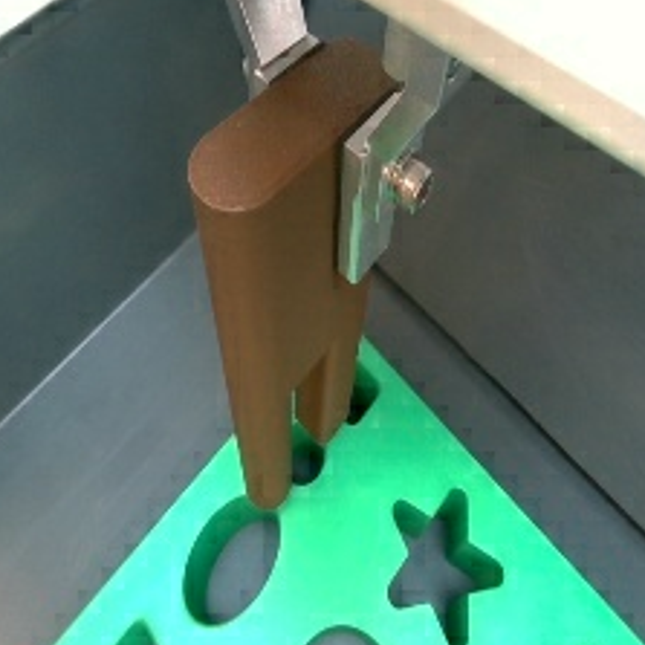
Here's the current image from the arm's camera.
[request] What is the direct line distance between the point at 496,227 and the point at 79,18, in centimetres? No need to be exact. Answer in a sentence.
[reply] Going straight from the point at 496,227 to the point at 79,18 covers 27 cm.
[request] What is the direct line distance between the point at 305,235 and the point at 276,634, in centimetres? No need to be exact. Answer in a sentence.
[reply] Going straight from the point at 305,235 to the point at 276,634 covers 16 cm.
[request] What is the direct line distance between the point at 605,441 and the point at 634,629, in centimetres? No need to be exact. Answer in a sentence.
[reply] Going straight from the point at 605,441 to the point at 634,629 covers 8 cm.
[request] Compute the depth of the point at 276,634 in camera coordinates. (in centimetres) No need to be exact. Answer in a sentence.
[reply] The point at 276,634 lies at roughly 22 cm from the camera.
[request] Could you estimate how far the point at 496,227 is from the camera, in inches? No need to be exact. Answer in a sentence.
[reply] The point at 496,227 appears at a camera distance of 12 in.
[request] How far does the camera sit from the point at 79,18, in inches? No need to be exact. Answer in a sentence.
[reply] The point at 79,18 lies at roughly 10 in from the camera.
